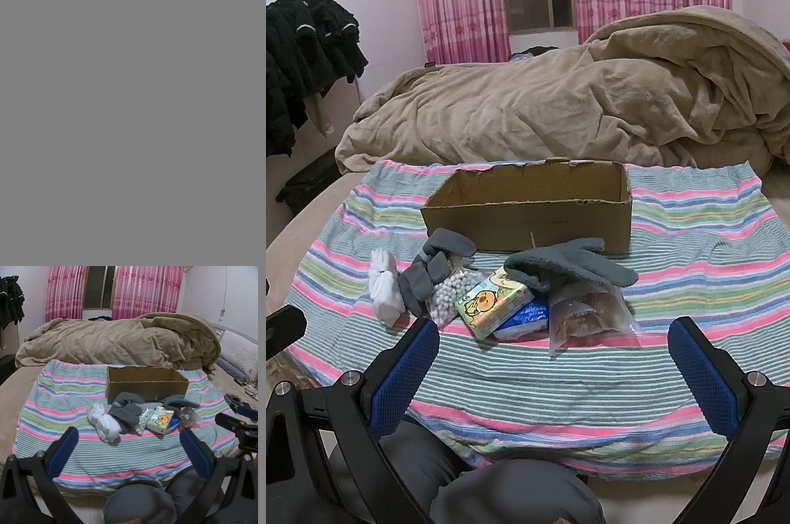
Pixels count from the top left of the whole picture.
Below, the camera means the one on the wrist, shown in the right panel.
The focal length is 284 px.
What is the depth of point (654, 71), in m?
0.447
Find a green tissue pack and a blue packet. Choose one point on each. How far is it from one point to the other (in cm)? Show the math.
Green tissue pack: pixel (492, 300), depth ≈ 24.3 cm
Blue packet: pixel (527, 318), depth ≈ 24.9 cm
Gap across the image ≈ 3.5 cm
Depth gap = 24.9 − 24.3 = 0.6 cm
Straight-line distance = √(gap across the image² + depth gap²) = √(3.5² + 0.6²) = 3.6 cm
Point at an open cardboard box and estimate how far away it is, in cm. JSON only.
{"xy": [527, 215], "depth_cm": 30.5}
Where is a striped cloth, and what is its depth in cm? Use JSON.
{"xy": [718, 284], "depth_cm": 29.5}
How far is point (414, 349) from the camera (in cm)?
8.5
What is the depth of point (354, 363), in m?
0.227
